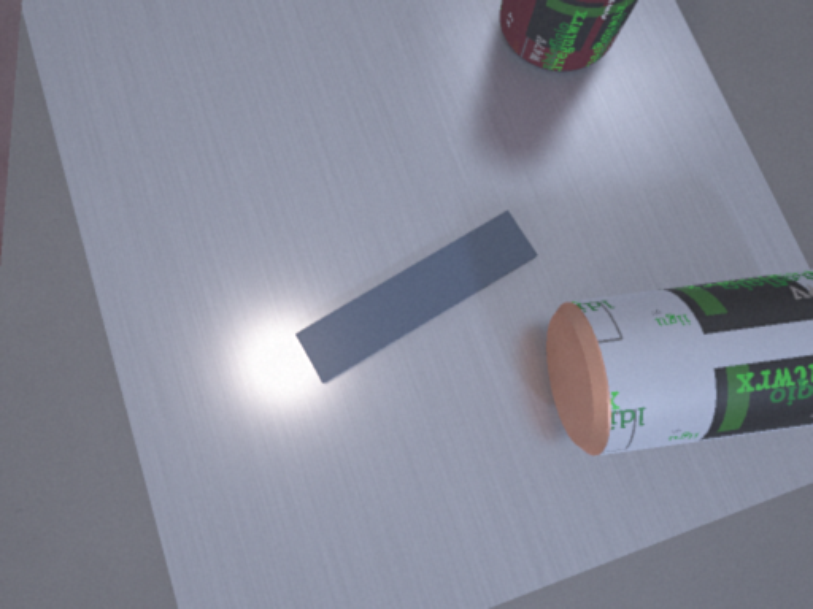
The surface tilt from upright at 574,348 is 1 degree.
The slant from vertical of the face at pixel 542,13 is 0 degrees.
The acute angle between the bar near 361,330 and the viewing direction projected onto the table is 60 degrees.
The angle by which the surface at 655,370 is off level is 2 degrees.
